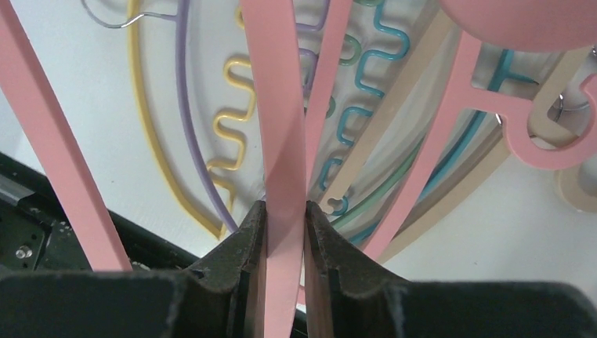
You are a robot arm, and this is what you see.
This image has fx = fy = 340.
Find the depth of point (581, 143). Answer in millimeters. 266 mm
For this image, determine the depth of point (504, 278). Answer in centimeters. 32.6 cm
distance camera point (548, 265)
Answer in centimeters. 31.9 cm
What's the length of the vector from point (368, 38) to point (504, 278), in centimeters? 25.9 cm
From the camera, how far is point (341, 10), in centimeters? 25.9 cm
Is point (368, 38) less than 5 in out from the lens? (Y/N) N
